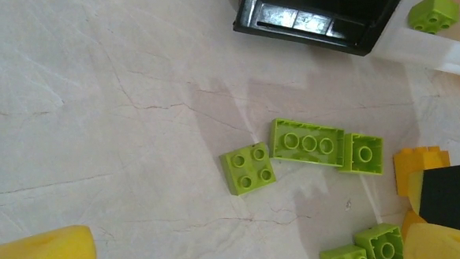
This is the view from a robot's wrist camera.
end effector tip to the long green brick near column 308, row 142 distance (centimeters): 17.1
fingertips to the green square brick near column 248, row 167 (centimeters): 13.3
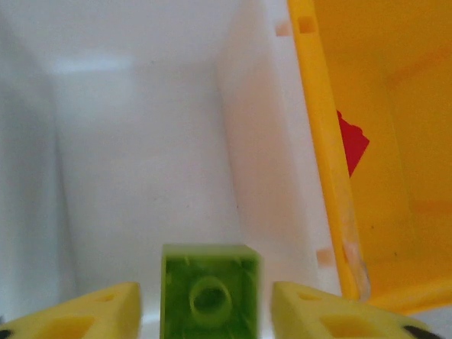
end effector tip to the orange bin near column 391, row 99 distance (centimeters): 19.7
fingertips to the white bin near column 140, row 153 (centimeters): 10.7
